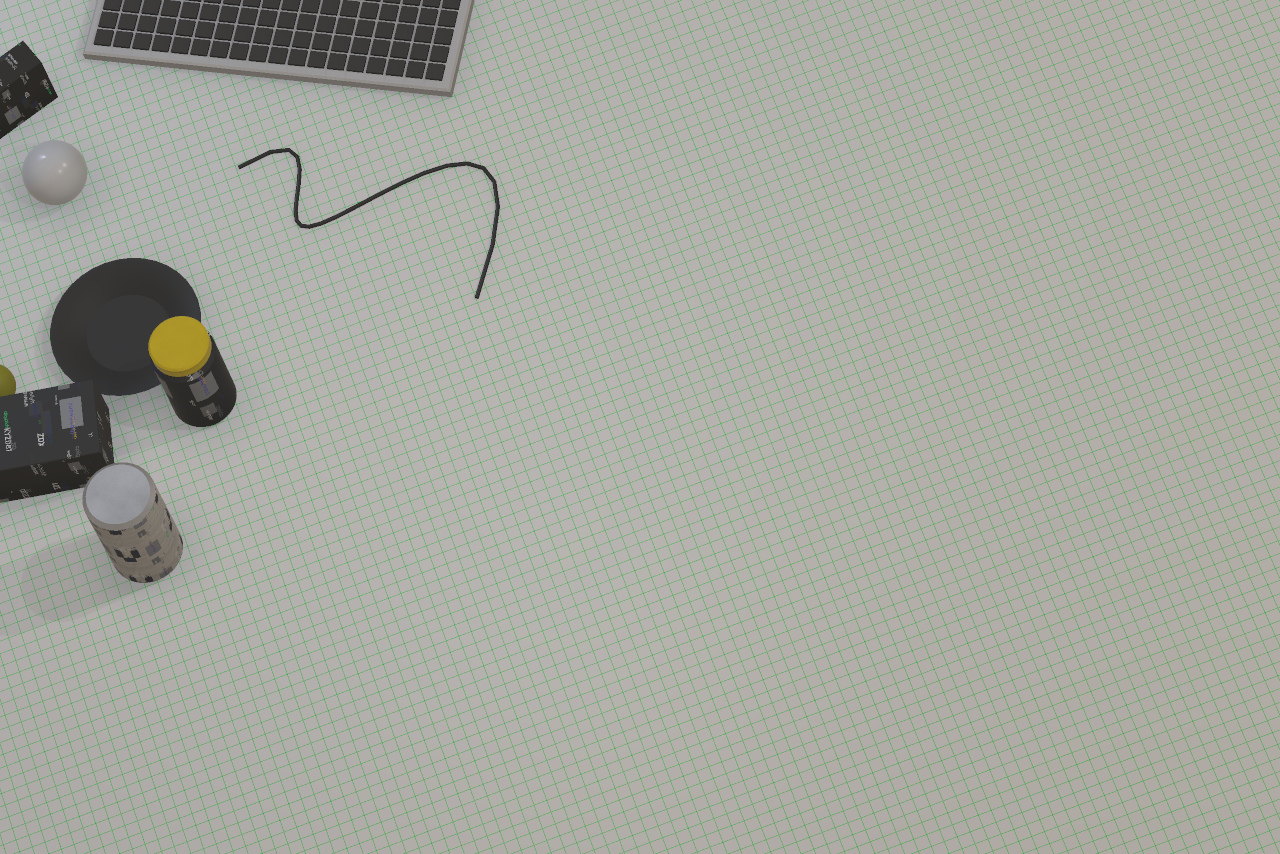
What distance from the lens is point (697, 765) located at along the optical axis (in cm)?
485.4

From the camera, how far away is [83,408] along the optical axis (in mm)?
5020

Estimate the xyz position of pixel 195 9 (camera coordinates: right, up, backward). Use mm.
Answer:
(-418, 392, -5240)

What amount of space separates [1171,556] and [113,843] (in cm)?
96.1

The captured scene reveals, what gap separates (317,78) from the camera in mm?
5195

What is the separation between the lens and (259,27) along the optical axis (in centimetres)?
522.2

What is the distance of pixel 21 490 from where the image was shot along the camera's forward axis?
504.4cm

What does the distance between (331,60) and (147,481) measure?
503 mm

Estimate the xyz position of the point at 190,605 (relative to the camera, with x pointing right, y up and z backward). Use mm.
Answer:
(-402, -160, -4990)

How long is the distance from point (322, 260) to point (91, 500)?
1.179ft

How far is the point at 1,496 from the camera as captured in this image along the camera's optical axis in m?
5.049

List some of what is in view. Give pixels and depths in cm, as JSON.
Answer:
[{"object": "ball", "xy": [54, 172], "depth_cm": 513.9}, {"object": "plate", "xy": [117, 322], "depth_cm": 512.1}]

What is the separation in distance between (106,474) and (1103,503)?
87.9 centimetres

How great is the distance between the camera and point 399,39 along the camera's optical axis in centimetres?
519.7

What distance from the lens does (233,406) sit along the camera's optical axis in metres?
5.063
